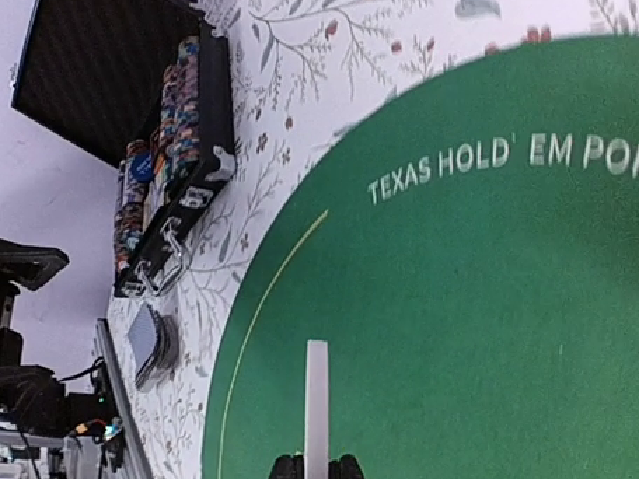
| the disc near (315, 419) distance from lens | 9.0 cm. |
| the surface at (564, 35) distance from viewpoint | 16.4 cm. |
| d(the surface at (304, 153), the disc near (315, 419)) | 24.3 cm. |
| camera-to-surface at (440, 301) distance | 19.8 cm. |
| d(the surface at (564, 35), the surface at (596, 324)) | 11.3 cm. |
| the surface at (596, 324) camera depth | 14.0 cm. |
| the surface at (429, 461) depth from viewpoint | 18.5 cm. |
